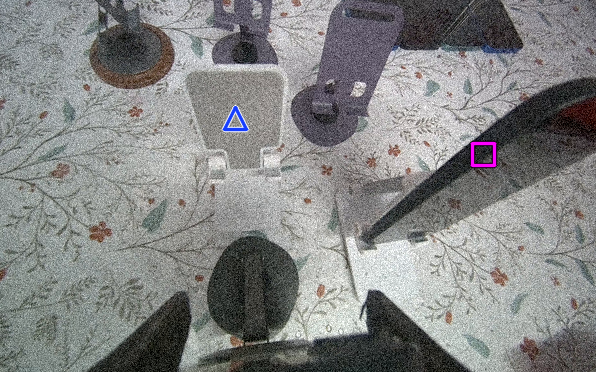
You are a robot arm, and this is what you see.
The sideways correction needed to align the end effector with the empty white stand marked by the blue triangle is 1.2in left.
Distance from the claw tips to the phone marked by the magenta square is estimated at 4.1in.
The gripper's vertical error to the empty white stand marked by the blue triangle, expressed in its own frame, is 2.4in up.
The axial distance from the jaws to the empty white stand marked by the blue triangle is 3.6in.
